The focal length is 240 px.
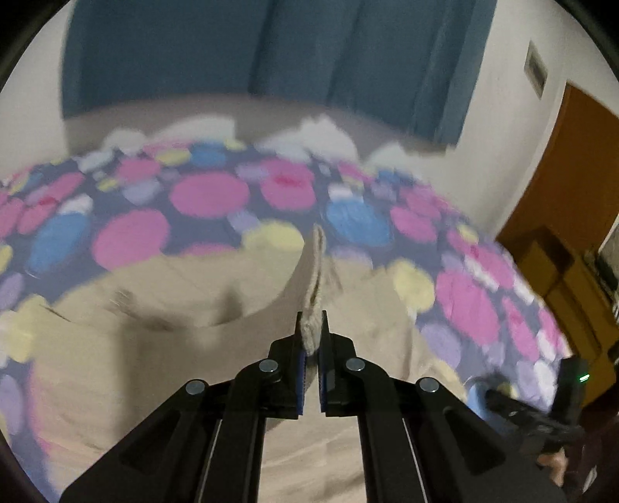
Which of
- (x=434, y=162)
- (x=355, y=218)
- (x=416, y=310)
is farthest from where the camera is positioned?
(x=434, y=162)

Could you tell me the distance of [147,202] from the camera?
0.332 m

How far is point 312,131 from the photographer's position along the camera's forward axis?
69.7cm

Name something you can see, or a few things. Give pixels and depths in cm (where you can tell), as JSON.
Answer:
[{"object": "beige knit garment", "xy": [163, 329]}, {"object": "blue curtain", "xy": [271, 50]}, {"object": "spotted cover", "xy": [209, 194], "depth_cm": 39.3}, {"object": "wooden door", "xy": [573, 166]}]

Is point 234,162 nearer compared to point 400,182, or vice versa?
point 234,162

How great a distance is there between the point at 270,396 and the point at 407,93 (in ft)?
2.661

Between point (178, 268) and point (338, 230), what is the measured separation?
0.884ft

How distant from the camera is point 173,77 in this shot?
0.366 m

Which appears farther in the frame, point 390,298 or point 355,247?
point 355,247

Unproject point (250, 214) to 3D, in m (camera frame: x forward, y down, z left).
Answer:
(0.383, -0.074, 0.101)

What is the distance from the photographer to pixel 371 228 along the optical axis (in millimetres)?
455

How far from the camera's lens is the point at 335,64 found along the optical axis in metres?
0.485

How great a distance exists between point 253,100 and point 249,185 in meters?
0.336

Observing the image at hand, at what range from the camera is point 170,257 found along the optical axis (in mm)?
272

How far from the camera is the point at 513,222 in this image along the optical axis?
1.477 meters

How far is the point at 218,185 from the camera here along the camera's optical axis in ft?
1.378

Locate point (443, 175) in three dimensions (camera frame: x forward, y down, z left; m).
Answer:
(1.036, -0.435, -0.686)

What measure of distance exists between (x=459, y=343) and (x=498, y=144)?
1.441 m
